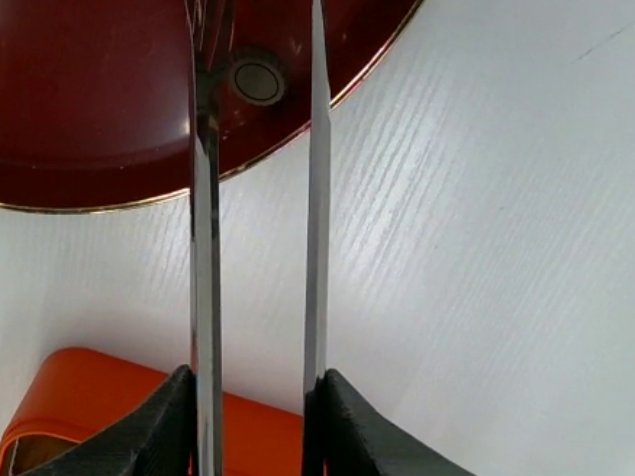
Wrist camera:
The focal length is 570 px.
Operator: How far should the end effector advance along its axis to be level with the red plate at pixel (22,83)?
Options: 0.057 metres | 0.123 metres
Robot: 0.123 metres
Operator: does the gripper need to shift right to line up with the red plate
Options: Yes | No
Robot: No
